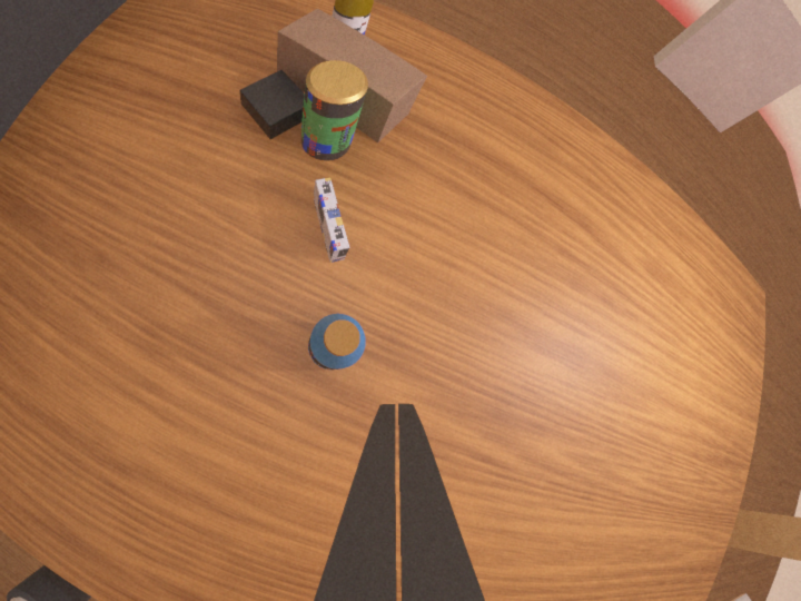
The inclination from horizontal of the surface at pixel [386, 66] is 0 deg.
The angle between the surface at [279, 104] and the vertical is 90 deg.
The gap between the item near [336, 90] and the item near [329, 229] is 47 mm.
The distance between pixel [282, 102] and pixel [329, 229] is 193 mm.
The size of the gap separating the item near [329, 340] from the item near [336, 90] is 204 mm.
